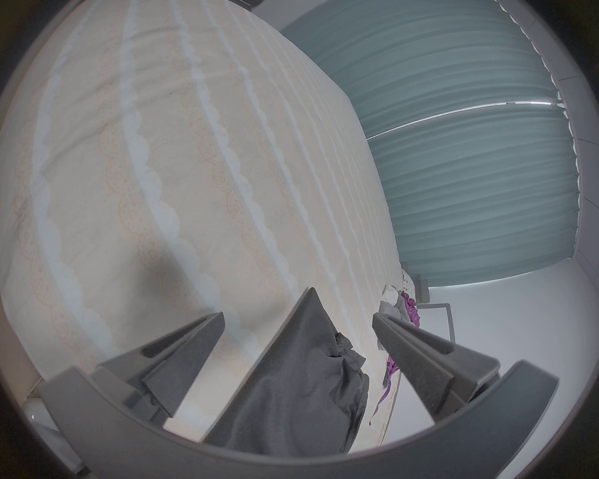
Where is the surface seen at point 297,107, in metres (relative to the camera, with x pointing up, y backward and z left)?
(0.257, -0.258, 0.003)

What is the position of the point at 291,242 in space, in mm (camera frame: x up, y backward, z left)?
(-2, -189, 9)

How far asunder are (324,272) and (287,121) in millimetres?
243

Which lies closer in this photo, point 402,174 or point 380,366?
point 380,366

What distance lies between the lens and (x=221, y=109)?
0.425 feet

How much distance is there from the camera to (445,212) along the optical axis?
3.774 ft

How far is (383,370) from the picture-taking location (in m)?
0.50

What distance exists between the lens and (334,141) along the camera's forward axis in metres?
0.38

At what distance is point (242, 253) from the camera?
0.14m

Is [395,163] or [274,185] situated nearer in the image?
[274,185]

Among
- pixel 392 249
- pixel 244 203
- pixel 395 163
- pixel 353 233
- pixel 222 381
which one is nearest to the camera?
pixel 222 381

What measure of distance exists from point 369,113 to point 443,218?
1.16 m

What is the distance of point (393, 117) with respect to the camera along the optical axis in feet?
3.42

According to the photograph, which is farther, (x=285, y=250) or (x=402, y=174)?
(x=402, y=174)

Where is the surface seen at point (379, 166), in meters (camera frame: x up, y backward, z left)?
(0.670, -1.296, -0.723)

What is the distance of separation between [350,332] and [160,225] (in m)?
0.34

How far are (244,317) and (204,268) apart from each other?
0.05 meters

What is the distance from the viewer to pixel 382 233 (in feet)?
2.28

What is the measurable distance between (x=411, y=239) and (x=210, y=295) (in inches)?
70.72

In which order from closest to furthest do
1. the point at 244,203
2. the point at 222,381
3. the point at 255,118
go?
the point at 222,381 < the point at 244,203 < the point at 255,118

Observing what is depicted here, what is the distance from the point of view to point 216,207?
0.12 metres

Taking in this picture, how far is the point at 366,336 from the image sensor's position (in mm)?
355

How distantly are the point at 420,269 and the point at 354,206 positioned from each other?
170.5cm
